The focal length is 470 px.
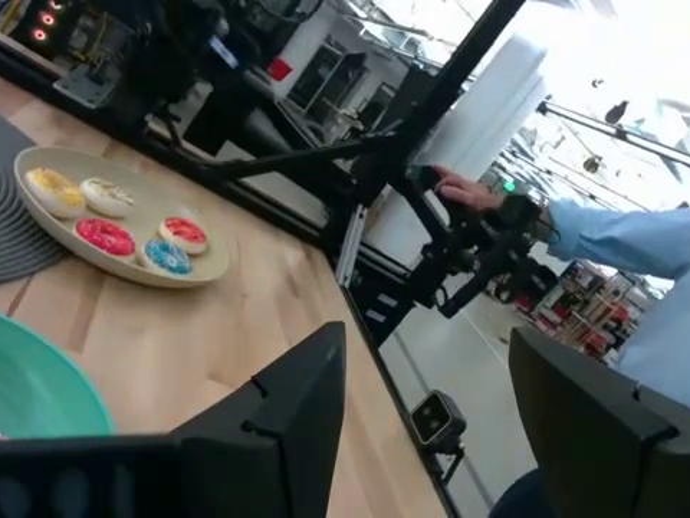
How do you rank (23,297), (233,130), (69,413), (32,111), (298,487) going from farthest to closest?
(233,130) > (32,111) > (23,297) > (69,413) > (298,487)

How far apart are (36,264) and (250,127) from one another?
766 mm

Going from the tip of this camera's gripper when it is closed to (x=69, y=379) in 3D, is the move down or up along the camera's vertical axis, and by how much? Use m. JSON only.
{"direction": "down", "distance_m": 0.041}

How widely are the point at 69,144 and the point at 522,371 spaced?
624 mm

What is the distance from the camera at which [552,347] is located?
0.286 feet

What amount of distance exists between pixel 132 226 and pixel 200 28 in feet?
0.994

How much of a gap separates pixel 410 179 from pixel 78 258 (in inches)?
21.08

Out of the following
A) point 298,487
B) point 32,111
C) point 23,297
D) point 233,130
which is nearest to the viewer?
point 298,487

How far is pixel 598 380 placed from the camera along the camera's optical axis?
0.239ft

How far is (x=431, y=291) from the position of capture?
2.975 ft

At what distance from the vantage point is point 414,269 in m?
0.894

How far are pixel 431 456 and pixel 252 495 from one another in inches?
16.86

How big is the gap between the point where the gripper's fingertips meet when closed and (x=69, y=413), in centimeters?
20.6

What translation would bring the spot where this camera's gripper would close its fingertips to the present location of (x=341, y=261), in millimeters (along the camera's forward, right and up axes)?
(661, -25, 17)

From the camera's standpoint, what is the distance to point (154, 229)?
0.481 meters

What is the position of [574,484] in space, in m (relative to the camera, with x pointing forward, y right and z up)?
(0.074, 0.038, -0.038)

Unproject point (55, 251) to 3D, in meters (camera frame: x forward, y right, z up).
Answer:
(0.375, -0.218, 0.006)

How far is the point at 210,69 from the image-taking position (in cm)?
64.9

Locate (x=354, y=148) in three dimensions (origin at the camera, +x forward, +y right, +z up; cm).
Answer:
(74.0, 1.7, 17.3)

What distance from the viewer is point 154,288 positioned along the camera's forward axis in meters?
0.419

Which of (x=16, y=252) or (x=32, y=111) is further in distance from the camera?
(x=32, y=111)

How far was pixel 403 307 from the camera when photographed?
35.37 inches

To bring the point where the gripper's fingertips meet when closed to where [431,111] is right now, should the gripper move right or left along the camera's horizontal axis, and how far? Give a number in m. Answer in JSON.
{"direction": "right", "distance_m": 0.115}

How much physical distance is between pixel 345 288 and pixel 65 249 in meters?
0.420

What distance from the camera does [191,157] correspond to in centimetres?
72.2

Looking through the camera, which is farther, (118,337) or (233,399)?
(118,337)

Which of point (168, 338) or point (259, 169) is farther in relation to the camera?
point (259, 169)
